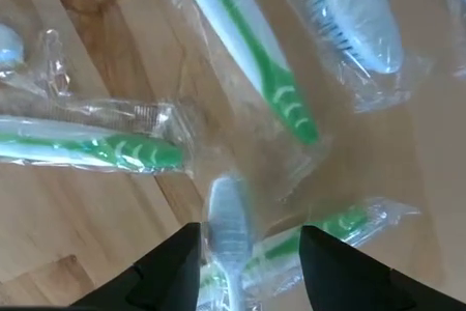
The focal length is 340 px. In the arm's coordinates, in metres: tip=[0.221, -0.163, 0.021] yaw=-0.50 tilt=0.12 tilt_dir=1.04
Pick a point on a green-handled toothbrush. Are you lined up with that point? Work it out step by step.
Green-handled toothbrush: at (235, 270)
Where the gripper would land: (250, 236)
Offset right in the image ~ -0.005 m
Offset up in the image ~ -0.013 m
Image right, in the arm's axes = (cos(yaw), sin(yaw)) = (cos(-0.50), sin(-0.50)) = (0.878, -0.479)
Image up, in the arm's axes = (-sin(yaw), cos(yaw)) = (0.479, 0.878)
Move = offset right * image right + offset up * image up = -0.005 * (0.878, -0.479) + (-0.013) * (0.479, 0.878) = (-0.011, -0.009) m
Goal = tip + move = (0.221, -0.163) + (-0.011, -0.009) = (0.210, -0.172) m
Length of the move = sqrt((-0.011)**2 + (-0.009)**2) = 0.014 m
Lined up (within 0.02 m)? 0.014 < 0.02, so yes
